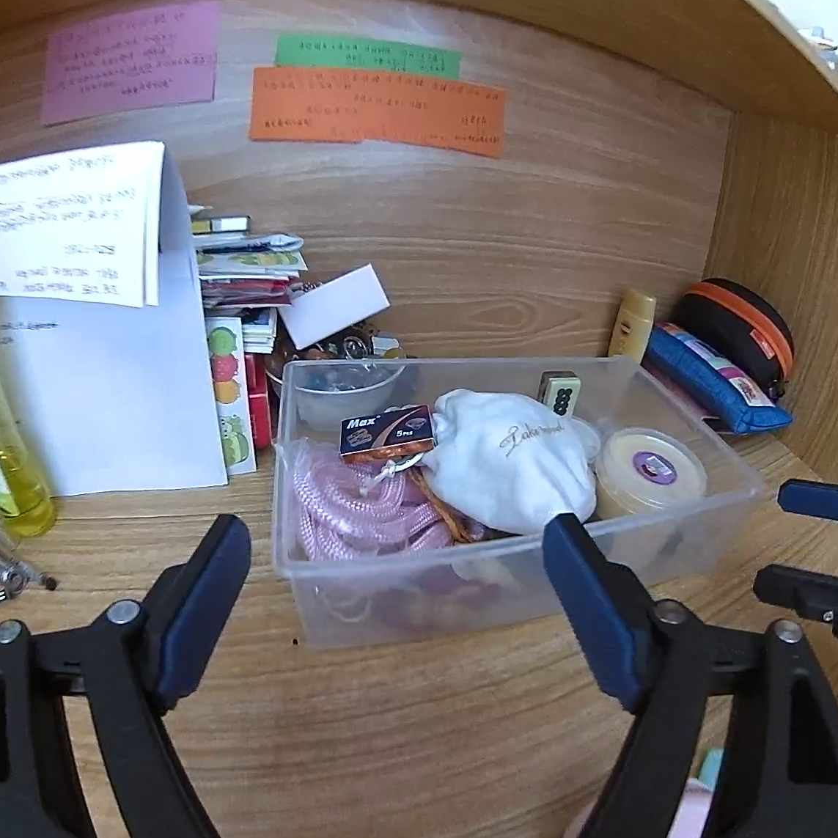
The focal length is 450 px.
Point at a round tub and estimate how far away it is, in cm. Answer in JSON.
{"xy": [652, 474], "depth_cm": 21.2}
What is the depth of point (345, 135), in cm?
29.0
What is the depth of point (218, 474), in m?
0.271
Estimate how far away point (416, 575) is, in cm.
15.8
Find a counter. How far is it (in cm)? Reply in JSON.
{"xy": [398, 734], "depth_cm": 15.3}
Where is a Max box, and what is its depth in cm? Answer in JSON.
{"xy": [388, 432], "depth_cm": 22.1}
